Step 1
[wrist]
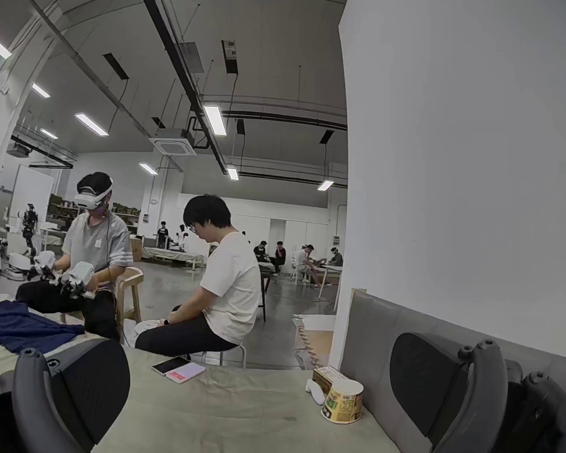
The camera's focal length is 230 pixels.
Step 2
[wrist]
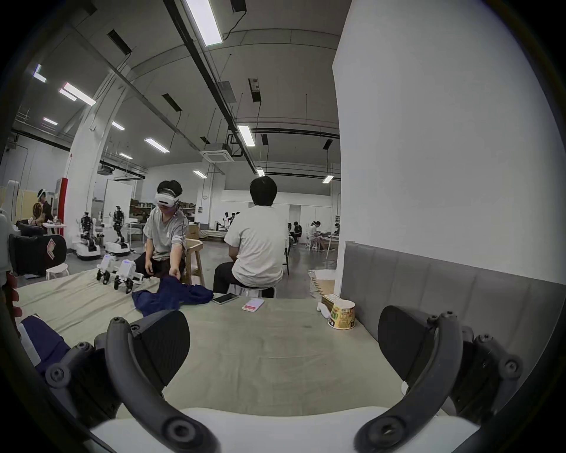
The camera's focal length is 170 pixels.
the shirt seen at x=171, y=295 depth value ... 2 feet
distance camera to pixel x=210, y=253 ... 16 feet
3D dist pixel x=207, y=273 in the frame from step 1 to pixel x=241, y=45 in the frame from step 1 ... 18 feet
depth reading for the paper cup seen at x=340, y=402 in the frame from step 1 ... 2 feet
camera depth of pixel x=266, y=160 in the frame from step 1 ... 32 feet
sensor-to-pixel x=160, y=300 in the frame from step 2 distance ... 2 feet
